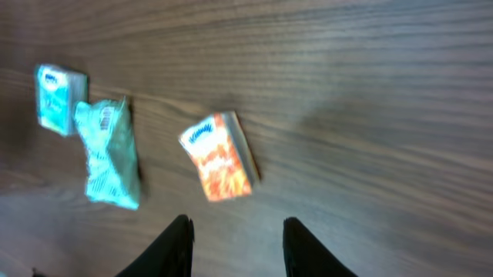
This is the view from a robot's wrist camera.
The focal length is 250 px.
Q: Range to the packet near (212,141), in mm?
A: About 217 mm.
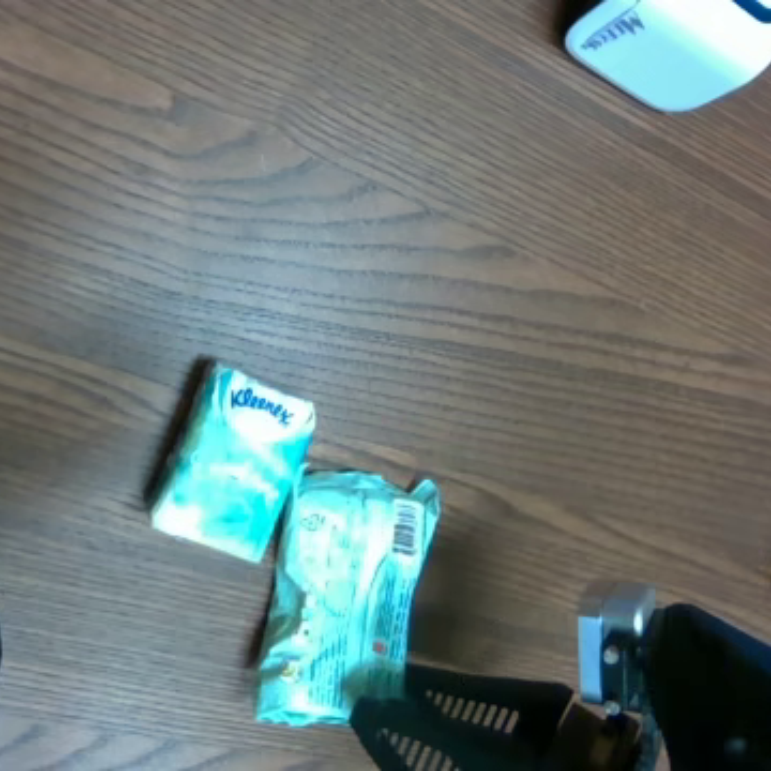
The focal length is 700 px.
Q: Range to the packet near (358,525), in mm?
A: About 322 mm.
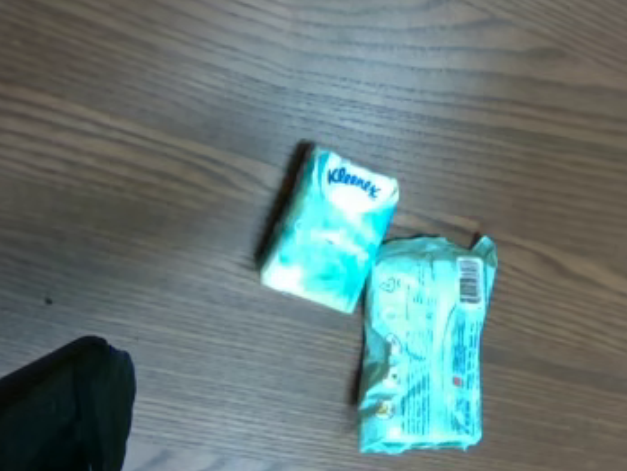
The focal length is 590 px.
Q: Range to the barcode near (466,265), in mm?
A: About 331 mm.
